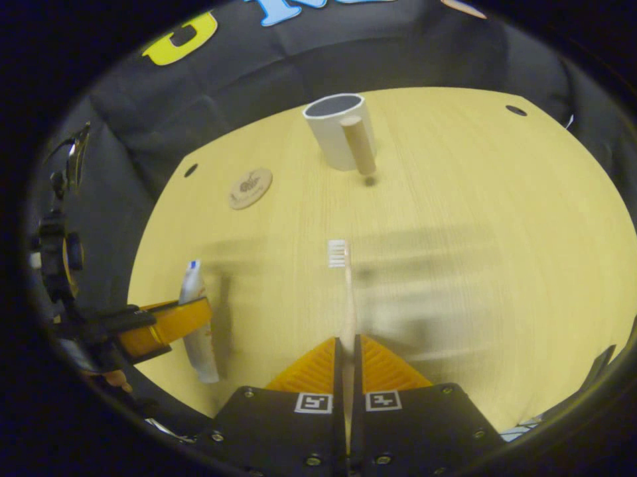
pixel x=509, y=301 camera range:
0.130 m
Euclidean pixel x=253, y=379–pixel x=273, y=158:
0.395 m
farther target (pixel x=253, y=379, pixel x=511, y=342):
pixel x=253, y=379
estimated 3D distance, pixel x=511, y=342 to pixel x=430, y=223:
0.166 m
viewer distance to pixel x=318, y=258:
0.231 m
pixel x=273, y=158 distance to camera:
0.368 m
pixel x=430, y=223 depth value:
0.201 m
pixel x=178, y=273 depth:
0.314 m
